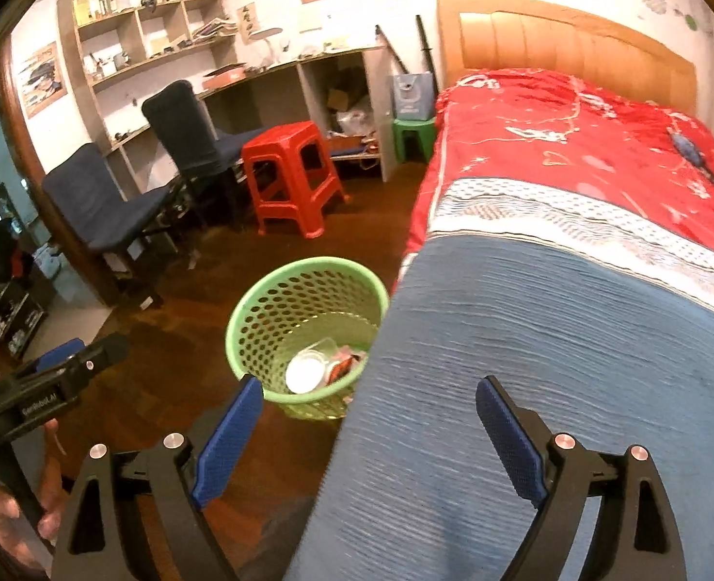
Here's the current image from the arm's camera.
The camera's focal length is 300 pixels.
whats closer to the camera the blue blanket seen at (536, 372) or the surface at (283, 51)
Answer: The blue blanket seen at (536, 372), it seems.
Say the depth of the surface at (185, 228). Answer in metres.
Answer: 1.61 metres from the camera.
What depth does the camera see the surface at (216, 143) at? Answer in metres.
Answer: Its depth is about 1.22 metres.
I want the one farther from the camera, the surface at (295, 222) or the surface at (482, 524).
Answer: The surface at (295, 222) is more distant.
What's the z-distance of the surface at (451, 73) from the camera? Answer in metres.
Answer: Looks like 1.28 metres.
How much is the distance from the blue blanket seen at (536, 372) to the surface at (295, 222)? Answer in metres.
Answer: About 1.37 metres apart.
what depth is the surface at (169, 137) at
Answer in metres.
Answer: I'd say 1.14 metres.
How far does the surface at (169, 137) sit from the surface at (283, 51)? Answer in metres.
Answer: Somewhere around 0.98 metres.
